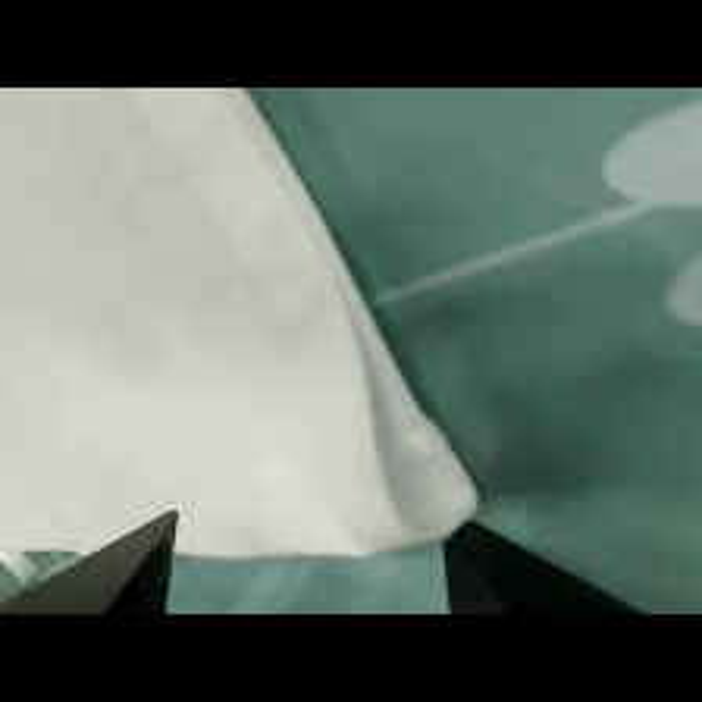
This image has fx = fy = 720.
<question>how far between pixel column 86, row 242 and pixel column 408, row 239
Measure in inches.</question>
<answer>3.5 inches.</answer>
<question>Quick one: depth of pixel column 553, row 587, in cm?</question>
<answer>14.3 centimetres.</answer>
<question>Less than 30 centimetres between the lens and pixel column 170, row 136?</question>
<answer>Yes.</answer>
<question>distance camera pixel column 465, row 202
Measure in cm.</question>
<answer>13.1 centimetres.</answer>
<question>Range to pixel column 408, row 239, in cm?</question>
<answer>14.1 centimetres.</answer>
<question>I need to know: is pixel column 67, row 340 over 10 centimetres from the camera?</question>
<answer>Yes.</answer>
